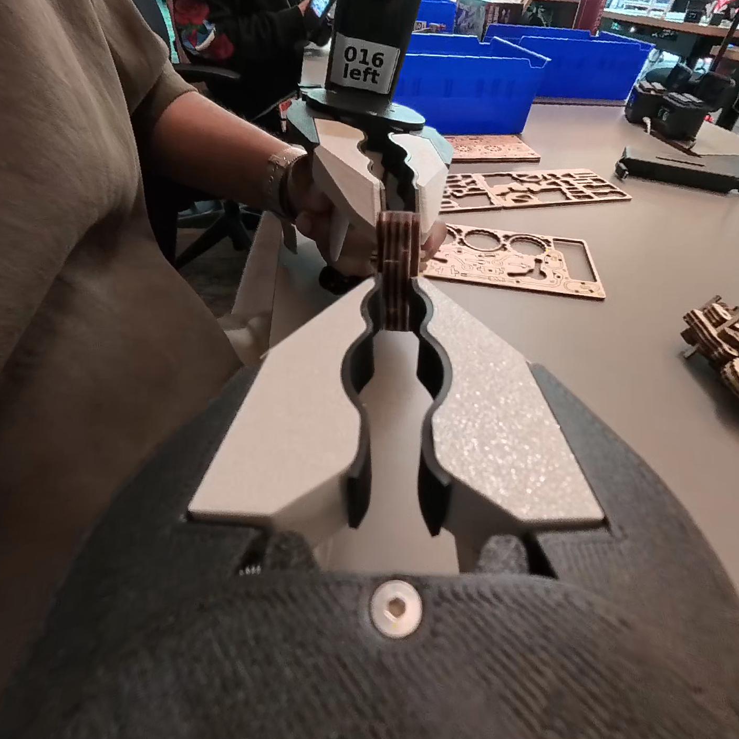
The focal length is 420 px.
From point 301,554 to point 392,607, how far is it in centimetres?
1.4

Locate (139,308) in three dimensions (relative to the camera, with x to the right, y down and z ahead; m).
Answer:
(-0.132, -0.038, 0.252)

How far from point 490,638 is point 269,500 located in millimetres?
36

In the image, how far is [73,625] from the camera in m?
0.059

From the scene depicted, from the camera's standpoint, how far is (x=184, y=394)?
244 millimetres

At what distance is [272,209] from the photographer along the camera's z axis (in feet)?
1.139

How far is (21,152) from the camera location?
0.530ft

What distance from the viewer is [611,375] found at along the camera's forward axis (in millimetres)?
265

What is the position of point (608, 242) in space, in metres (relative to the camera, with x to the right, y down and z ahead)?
(0.231, -0.124, 0.379)

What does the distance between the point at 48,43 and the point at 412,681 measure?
10.14 inches

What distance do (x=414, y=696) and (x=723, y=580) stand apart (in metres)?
0.044

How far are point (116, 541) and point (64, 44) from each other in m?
0.246

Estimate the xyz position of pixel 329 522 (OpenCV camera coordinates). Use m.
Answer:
(-0.006, 0.025, 0.075)

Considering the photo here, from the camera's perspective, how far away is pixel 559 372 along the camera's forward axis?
266 millimetres

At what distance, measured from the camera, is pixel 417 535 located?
0.198 meters

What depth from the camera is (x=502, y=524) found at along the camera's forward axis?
0.220 ft

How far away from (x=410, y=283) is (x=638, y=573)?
0.091 meters

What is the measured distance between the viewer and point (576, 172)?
0.499 metres
